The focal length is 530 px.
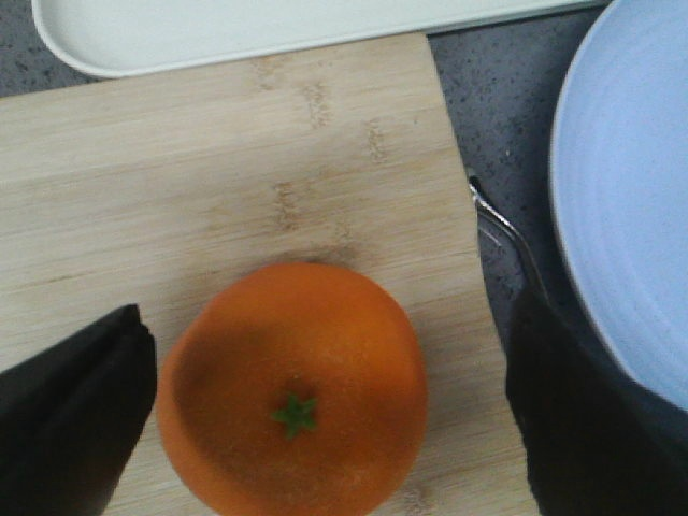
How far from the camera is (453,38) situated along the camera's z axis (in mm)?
234

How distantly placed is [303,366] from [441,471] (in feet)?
0.265

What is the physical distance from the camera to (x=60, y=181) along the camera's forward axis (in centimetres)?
19.1

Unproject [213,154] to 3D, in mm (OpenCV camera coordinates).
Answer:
(-49, -30, 197)

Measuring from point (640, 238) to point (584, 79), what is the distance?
69mm

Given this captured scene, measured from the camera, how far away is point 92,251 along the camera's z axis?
0.611 ft

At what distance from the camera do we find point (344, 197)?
0.197m

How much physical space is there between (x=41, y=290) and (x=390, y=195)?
0.417ft

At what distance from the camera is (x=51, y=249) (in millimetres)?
186

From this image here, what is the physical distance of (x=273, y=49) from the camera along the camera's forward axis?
0.208m

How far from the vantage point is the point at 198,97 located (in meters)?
0.201

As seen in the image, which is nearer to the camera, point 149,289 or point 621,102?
point 149,289

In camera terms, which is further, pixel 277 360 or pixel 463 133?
pixel 463 133

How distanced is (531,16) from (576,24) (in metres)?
0.021

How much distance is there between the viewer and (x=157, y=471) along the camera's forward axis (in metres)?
0.173

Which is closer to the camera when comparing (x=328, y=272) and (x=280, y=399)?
(x=280, y=399)

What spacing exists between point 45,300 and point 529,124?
0.200 meters

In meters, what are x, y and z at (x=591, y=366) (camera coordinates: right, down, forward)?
(0.038, 0.020, 0.082)

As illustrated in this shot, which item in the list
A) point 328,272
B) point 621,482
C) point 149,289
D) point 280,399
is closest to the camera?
point 621,482

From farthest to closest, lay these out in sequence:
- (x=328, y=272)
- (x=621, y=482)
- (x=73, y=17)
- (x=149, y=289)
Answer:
(x=73, y=17) > (x=149, y=289) > (x=328, y=272) > (x=621, y=482)

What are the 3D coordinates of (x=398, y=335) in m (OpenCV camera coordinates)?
(0.014, 0.027, 0.140)

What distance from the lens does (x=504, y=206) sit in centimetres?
21.7

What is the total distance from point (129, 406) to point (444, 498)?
4.90 inches
